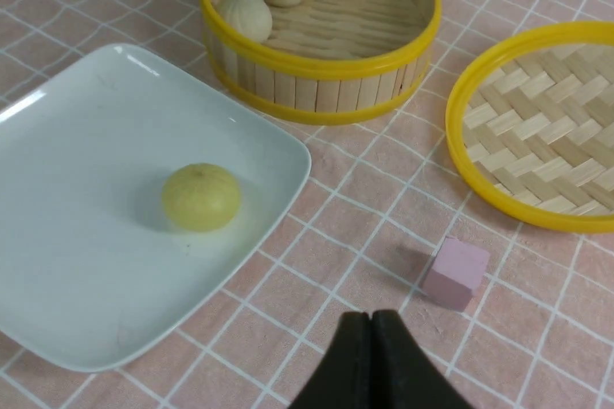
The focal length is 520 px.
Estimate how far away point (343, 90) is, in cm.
44.8
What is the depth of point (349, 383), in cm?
8.4
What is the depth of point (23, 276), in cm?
36.5
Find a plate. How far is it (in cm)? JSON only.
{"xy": [92, 278], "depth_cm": 37.0}
